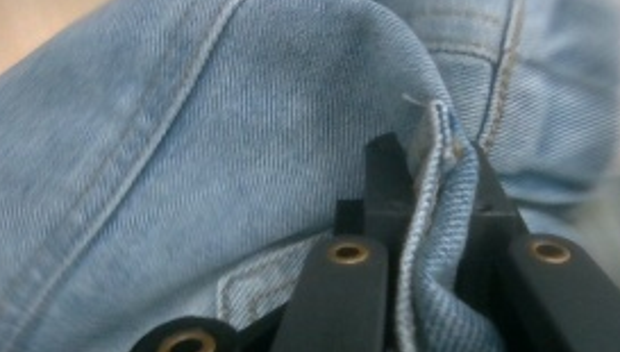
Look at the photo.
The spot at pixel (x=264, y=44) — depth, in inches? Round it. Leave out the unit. 5
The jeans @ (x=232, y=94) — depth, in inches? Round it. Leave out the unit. 5
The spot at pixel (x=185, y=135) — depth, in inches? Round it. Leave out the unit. 5
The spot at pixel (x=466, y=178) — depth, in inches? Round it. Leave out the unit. 3
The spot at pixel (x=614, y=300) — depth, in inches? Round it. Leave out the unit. 2
